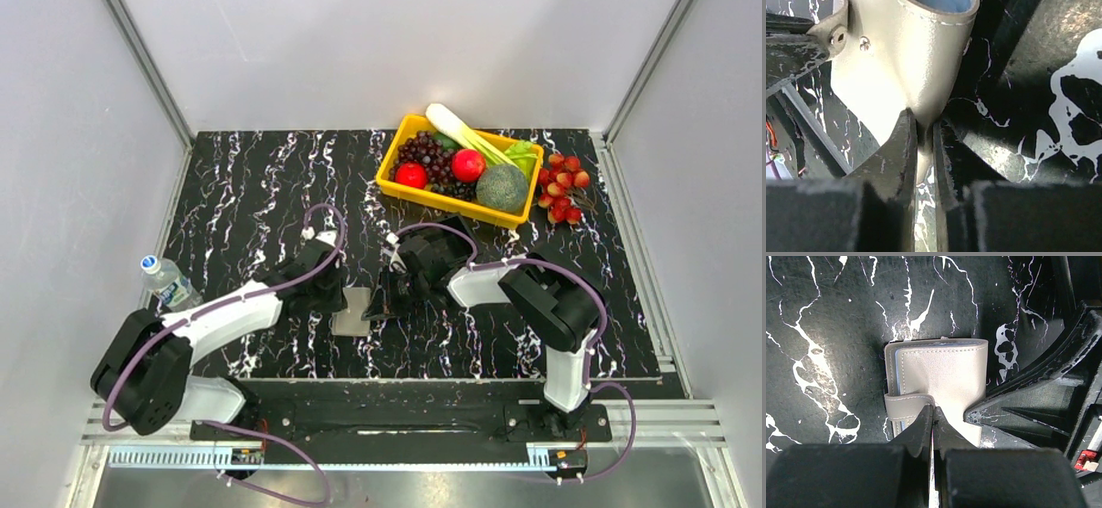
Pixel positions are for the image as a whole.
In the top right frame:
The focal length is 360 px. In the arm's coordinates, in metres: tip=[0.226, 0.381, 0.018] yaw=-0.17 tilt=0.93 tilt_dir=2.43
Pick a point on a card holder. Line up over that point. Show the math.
Card holder: pixel (901, 25)
Where the gripper would land: (943, 114)
Offset right in the picture ≈ 0.013 m, after correcting for the viewing angle (in raw pixels, the point is left of the landing spot)
Offset up in the picture ≈ 0.049 m
Picture right, in the arm's axes = (cos(yaw), sin(yaw)) = (cos(-0.17), sin(-0.17)) = (0.986, -0.169)
Picture up, in the arm's axes = (-sin(yaw), cos(yaw)) = (0.169, 0.986)
Move = offset right × picture right + offset up × picture up = 0.013 × (0.986, -0.169) + 0.049 × (0.169, 0.986) = (0.021, 0.046) m
Goal = tip + move = (0.226, 0.381) + (0.021, 0.046) = (0.247, 0.427) m
Distance to move = √(0.021² + 0.046²) = 0.051 m
Lined up before moving (within 0.02 m)? 0.051 ≥ 0.02, so no
